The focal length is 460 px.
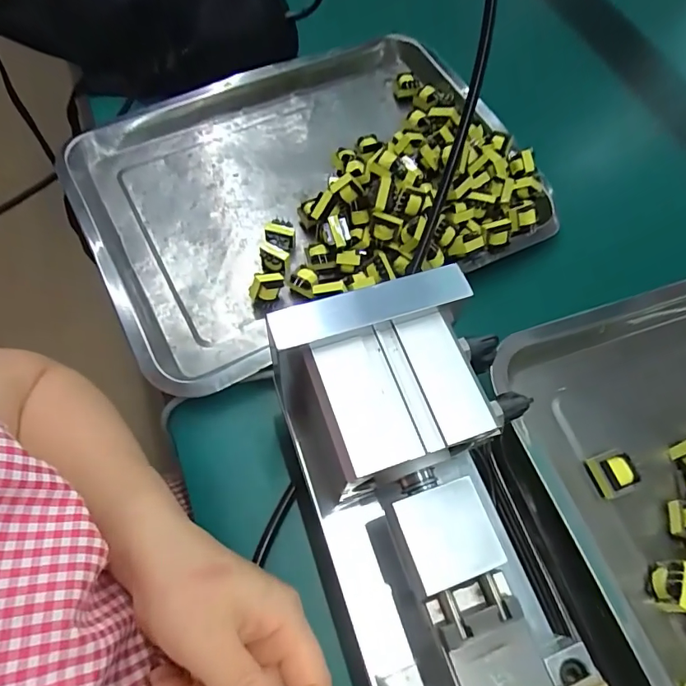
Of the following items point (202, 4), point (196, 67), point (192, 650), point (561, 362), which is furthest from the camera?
point (196, 67)

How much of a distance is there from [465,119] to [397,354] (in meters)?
0.204

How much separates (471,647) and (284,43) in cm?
57.3

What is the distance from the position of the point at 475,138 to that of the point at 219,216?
0.231 metres

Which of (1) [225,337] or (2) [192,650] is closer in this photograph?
(2) [192,650]

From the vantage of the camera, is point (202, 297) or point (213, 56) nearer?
point (202, 297)

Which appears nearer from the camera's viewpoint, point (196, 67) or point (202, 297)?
point (202, 297)

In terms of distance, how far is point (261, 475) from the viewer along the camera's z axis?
344 millimetres

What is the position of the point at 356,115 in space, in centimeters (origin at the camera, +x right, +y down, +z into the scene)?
(1.4, -23.0, 46.8)

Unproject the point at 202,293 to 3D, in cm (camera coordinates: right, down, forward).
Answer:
(-11.2, -4.0, 37.2)

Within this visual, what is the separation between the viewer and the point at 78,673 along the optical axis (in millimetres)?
192

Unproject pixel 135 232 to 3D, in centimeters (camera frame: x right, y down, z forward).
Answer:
(-17.5, -9.3, 39.0)

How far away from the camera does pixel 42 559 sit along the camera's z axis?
0.201 m

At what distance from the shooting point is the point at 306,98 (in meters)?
0.465

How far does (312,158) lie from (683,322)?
0.339 m

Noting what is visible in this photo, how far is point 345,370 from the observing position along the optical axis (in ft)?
0.761

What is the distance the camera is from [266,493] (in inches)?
13.57

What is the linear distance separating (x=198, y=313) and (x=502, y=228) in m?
0.254

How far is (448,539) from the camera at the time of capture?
20.7 cm

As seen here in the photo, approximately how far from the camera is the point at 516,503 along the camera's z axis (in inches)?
12.00

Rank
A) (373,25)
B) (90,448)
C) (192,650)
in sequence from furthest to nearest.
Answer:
1. (373,25)
2. (90,448)
3. (192,650)

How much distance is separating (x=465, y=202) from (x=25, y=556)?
0.364 meters

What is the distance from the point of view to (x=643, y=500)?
0.965 ft
